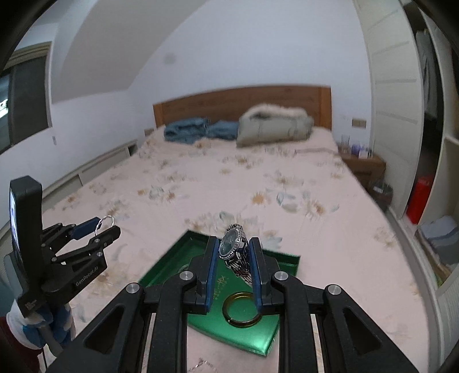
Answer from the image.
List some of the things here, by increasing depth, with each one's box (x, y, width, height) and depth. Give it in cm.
1. green tray: [139, 230, 161, 126], 22.6 cm
2. dark green bangle: [222, 292, 40, 36], 29.8 cm
3. trash bin: [369, 180, 24, 33], 104.2 cm
4. grey pillow: [236, 104, 78, 43], 113.4 cm
5. wooden nightstand: [340, 153, 46, 36], 114.4 cm
6. drinking glass: [341, 135, 9, 19], 131.4 cm
7. folded clothes: [206, 120, 33, 20], 135.9 cm
8. blue folded cloth: [164, 118, 75, 26], 141.3 cm
9. folded clothes: [164, 118, 46, 26], 141.3 cm

